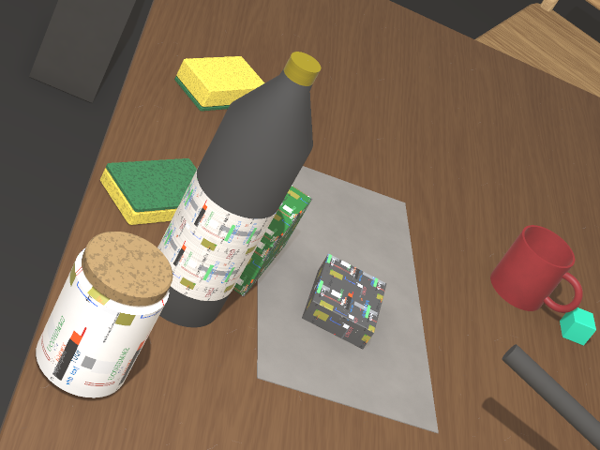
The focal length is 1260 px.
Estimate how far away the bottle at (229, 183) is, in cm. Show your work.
Actual size ≈ 8.5 cm
Edges: (198, 167), (277, 207)
Apparent size = sqrt((277 - 198)^2 + (207 - 167)^2) = 89 px
Distance = focal length * actual size / apparent size = 1260 * 8.5 / 89 = 120.3 cm
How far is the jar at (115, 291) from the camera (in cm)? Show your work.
Actual size ≈ 15.4 cm
Edges: (66, 390), (142, 238)
Apparent size = sqrt((142 - 66)^2 + (390 - 238)^2) = 170 px
Distance = focal length * actual size / apparent size = 1260 * 15.4 / 170 = 114.1 cm
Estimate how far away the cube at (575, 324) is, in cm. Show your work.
Actual size ≈ 4.4 cm
Edges: (561, 318), (593, 331)
Apparent size = sqrt((593 - 561)^2 + (331 - 318)^2) = 35 px
Distance = focal length * actual size / apparent size = 1260 * 4.4 / 35 = 158.4 cm
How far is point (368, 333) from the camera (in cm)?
136.8
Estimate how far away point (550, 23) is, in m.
2.739
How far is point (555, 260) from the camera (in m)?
1.601
